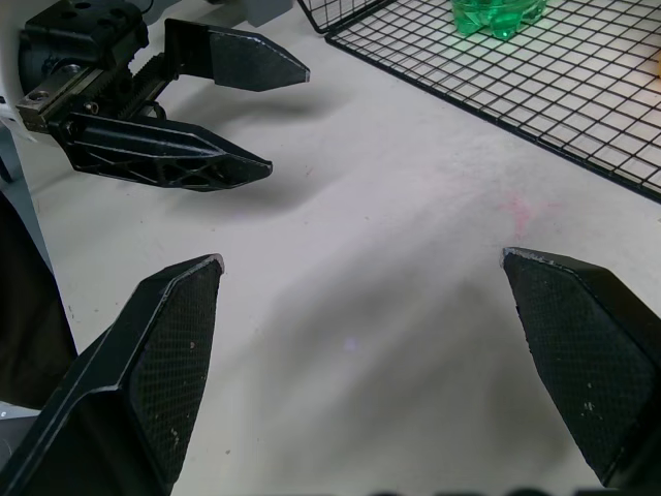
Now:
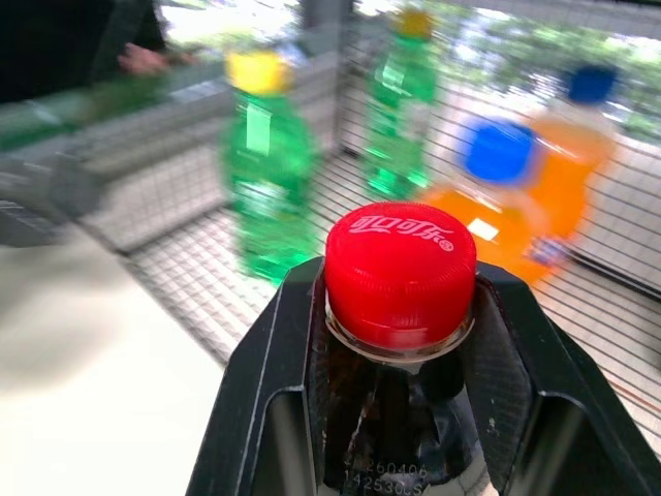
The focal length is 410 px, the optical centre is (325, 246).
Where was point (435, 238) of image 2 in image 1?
moved
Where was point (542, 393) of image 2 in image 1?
on the gripper
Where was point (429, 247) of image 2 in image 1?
moved
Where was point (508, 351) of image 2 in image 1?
on the gripper
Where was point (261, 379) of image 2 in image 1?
on the gripper
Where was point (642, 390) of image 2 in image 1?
out of view
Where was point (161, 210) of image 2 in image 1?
out of view
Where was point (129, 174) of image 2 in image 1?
out of view
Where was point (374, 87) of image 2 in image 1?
out of view
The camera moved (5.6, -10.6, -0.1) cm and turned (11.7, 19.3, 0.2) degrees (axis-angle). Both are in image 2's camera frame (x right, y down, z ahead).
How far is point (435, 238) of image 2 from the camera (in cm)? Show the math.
Match in image 1: it moved, so can't triangulate
Depth ≈ 7.7 cm
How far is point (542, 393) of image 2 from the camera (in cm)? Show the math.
Match in image 1: it moves with the camera, so can't triangulate
Depth ≈ 5.8 cm
